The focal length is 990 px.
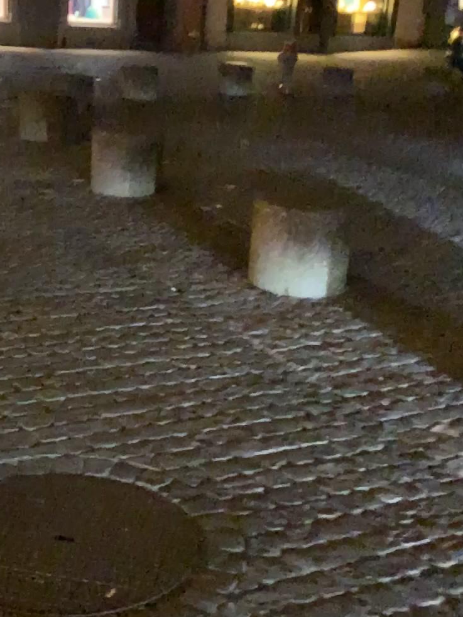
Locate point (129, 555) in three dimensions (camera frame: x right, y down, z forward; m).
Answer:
(-0.26, 0.63, 2.47)

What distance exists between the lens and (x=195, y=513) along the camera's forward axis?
271 cm

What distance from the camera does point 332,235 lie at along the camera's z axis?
4.92 m

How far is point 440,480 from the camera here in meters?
3.07

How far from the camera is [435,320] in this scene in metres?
4.54

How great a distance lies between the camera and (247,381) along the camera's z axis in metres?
3.70

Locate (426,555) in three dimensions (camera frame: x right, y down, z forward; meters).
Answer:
(0.52, 0.66, 2.63)

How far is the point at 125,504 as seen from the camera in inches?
107

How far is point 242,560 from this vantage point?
251 centimetres

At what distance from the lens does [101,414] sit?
328 centimetres

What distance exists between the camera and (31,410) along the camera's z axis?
326 centimetres
